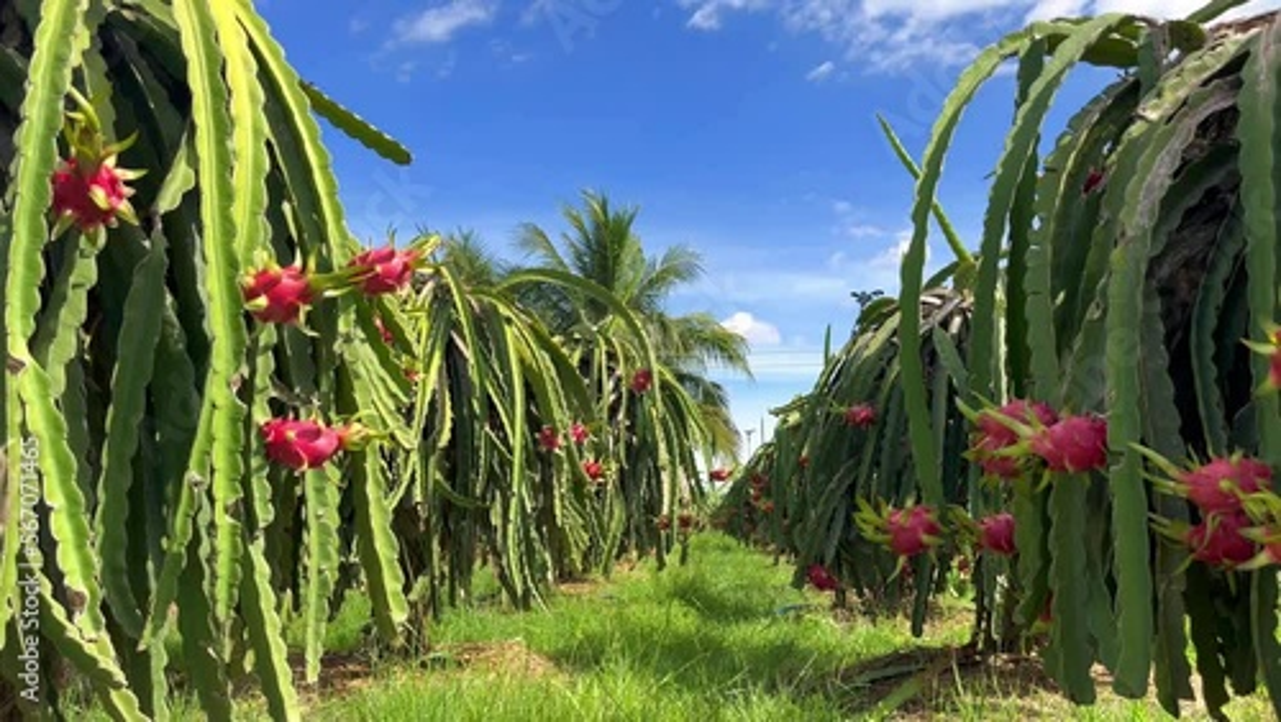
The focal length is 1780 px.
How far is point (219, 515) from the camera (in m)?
2.302
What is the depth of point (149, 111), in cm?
261.5
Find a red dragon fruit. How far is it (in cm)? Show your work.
Pixel: (301, 444)
Endpoints: (262, 439), (342, 446)
Size in pixels = √((342 − 262)² + (446 − 439)²) = 80 px
Actual size ≈ 11.0 cm
Depth = focal length × actual size ÷ size in pixels = 1780 × 11.0 ÷ 80 = 244.8 cm
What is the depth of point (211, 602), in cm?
237.8
